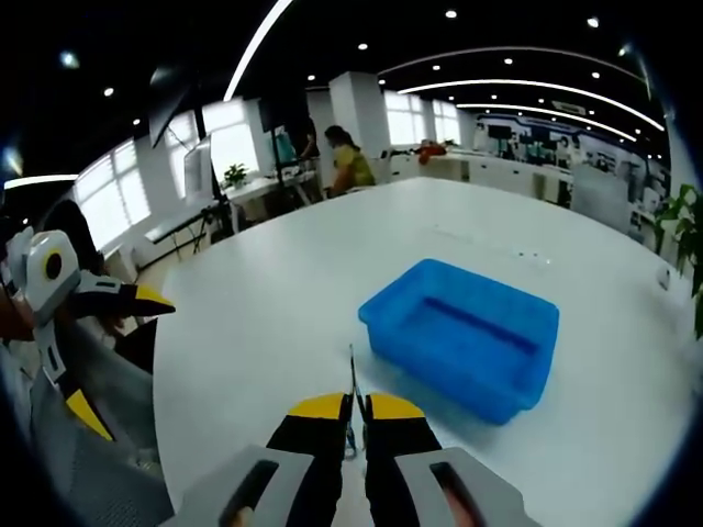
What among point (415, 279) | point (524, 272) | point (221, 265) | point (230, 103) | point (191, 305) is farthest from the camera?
point (230, 103)

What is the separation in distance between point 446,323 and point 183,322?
395 mm

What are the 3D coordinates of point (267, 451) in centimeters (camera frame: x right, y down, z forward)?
(-2.5, 5.0, 5.0)

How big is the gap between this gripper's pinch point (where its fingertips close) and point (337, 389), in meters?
0.083

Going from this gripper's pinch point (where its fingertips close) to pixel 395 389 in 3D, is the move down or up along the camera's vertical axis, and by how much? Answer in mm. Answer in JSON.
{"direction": "down", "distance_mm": 35}

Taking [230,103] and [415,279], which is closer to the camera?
[415,279]

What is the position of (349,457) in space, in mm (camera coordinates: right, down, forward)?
(-3, 135, 139)

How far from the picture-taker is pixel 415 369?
18.3cm

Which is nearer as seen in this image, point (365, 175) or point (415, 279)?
point (415, 279)

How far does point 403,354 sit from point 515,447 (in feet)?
0.435

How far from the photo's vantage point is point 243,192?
1842mm

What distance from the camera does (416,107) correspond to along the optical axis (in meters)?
4.549

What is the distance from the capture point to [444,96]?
436.9 centimetres

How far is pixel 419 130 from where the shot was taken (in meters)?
4.891

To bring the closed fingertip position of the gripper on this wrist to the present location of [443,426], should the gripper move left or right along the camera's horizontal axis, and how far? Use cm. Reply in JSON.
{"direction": "right", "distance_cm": 6.7}

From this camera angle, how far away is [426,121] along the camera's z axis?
15.944 ft

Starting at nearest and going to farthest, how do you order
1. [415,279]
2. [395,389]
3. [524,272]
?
[395,389] < [415,279] < [524,272]

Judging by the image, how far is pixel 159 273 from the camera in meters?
2.650

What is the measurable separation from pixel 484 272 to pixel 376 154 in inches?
156.54

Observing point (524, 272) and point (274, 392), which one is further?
point (524, 272)

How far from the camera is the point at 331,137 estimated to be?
5.827 ft

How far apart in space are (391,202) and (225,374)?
2.111 feet

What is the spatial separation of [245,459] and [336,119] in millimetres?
4477

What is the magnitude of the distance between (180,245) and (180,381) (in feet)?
14.281

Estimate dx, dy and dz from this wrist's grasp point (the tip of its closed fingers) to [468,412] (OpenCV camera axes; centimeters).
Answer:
(9.1, 4.9, 2.7)

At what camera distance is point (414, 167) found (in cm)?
281.8

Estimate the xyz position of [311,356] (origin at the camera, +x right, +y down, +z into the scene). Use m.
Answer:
(-0.045, 0.081, 0.233)
